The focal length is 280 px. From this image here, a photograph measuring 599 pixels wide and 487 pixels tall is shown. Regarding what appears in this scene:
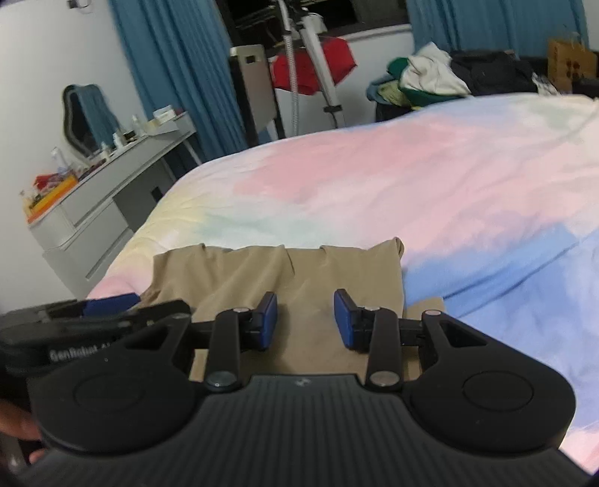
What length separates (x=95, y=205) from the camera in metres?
0.967

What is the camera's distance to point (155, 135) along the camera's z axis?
1.610 meters

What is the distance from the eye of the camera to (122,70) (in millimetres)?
1542

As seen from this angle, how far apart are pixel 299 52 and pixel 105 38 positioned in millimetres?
1673

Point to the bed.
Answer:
(431,180)

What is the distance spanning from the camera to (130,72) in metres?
1.617

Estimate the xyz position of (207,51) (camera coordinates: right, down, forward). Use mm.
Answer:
(-648, -1233, 1502)

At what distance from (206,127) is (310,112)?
0.791m

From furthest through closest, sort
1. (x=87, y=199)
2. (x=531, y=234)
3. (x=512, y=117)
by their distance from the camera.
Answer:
1. (x=87, y=199)
2. (x=512, y=117)
3. (x=531, y=234)

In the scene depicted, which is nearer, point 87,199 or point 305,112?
point 87,199

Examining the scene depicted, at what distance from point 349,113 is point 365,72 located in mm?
285

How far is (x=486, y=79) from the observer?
872 mm

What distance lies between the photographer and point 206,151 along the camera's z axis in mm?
1944

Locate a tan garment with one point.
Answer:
(277,277)

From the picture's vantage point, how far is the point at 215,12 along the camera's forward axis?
1369 mm

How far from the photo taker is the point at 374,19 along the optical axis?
1.324 m

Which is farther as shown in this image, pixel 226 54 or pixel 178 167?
pixel 178 167

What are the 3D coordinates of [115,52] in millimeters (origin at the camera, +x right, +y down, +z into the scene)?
(-1466, -1417, 1428)

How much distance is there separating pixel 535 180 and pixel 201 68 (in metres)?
1.971
